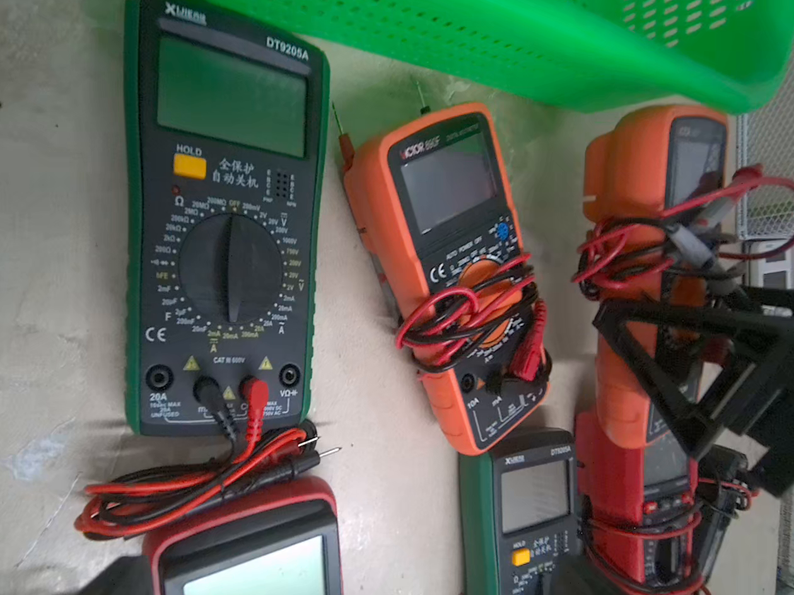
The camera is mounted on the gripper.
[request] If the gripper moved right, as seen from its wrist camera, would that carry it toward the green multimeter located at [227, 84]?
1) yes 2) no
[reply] 2
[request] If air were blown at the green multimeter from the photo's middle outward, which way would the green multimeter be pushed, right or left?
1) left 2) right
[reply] 1
